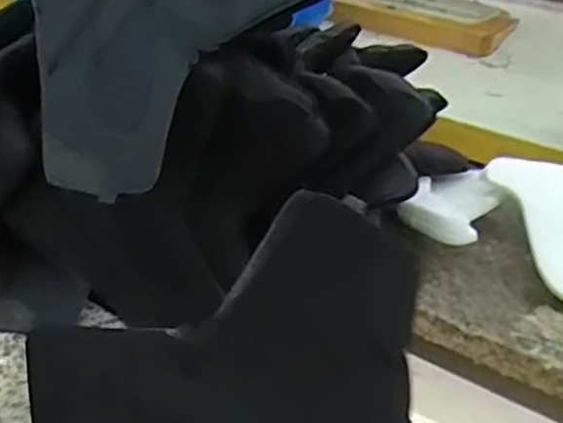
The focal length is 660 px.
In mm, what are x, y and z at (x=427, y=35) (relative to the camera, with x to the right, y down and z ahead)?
(180, -219, 844)

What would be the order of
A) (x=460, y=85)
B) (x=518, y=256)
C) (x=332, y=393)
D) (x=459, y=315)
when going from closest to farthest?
(x=332, y=393) → (x=459, y=315) → (x=518, y=256) → (x=460, y=85)

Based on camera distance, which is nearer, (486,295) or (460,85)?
(486,295)

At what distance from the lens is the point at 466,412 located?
1.549ft

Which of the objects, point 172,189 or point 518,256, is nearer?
point 172,189

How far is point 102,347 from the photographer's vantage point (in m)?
0.325

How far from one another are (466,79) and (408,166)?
12.51 inches

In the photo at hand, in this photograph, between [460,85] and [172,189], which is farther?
[460,85]

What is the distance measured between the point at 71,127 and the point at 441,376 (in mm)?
313

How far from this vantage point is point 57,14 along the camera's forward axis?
40.8cm

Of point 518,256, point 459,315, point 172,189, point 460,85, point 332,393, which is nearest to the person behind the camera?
point 332,393

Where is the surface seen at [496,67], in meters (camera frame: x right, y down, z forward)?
(0.258, -0.174, 0.824)

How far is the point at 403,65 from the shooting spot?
2.042 ft

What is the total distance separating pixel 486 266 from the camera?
1.789 feet

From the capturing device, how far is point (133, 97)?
1.231 feet

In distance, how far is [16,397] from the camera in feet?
1.377

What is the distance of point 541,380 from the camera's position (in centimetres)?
45.7

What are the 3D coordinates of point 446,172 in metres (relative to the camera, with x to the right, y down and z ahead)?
(0.148, -0.035, 0.611)

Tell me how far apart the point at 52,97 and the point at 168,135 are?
7.9 cm

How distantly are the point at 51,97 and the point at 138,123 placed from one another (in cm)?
6.3

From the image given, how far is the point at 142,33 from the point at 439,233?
0.266m

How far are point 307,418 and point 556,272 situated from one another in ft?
0.864

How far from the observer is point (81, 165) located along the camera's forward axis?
36.8 cm
